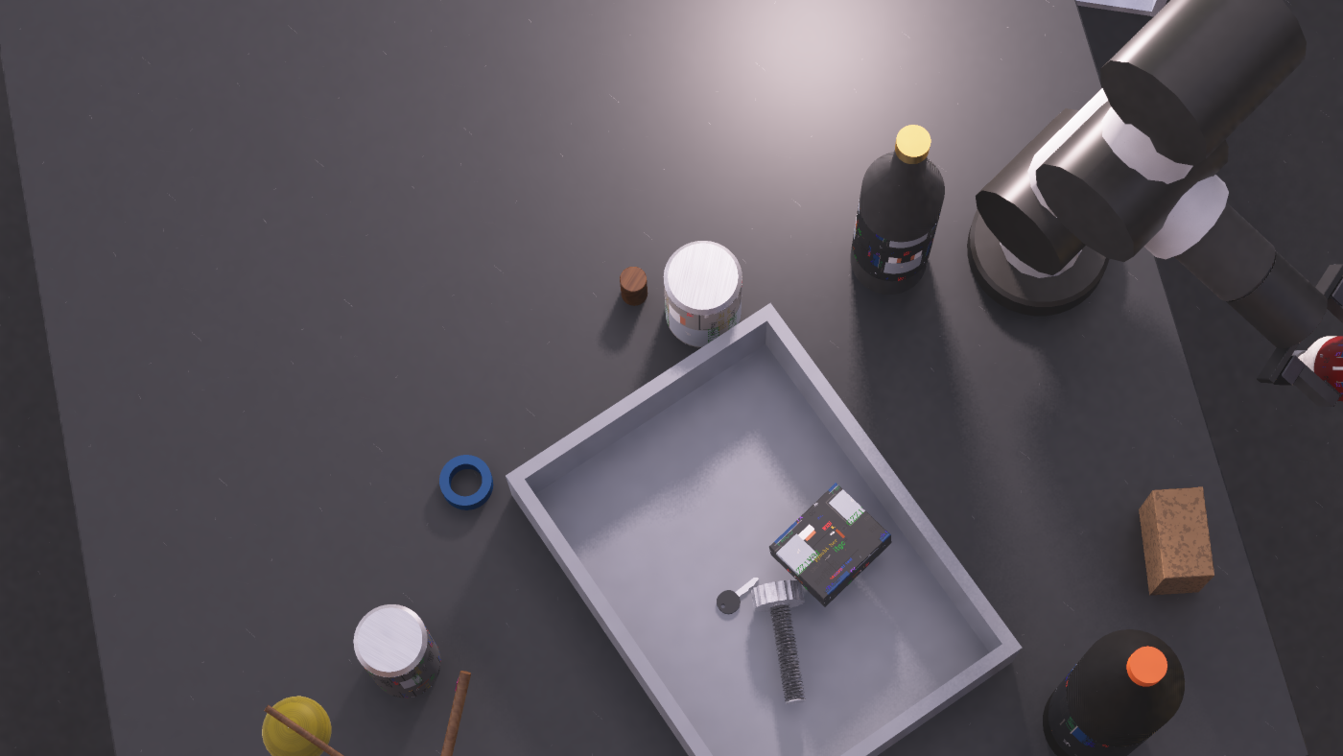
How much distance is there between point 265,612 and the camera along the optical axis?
2.27m

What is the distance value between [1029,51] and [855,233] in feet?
0.99

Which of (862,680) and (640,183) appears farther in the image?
(640,183)

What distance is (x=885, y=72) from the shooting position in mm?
2417

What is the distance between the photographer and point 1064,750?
2.17m

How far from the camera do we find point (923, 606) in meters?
2.25

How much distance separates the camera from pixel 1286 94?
3382mm

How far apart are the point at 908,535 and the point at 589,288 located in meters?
0.40

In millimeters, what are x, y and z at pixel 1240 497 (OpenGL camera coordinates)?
(765, -161, -3213)

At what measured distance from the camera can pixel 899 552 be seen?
7.448 feet

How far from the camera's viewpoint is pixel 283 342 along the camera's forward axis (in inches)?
92.26

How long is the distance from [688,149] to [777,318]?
23.4 centimetres

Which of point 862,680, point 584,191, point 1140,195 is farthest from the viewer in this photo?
point 584,191

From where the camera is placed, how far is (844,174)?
2.39m

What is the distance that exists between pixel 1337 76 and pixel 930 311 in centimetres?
130.5

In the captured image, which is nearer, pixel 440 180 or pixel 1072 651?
pixel 1072 651

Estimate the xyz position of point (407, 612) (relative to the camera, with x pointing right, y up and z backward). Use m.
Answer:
(-0.237, -0.210, -2.139)
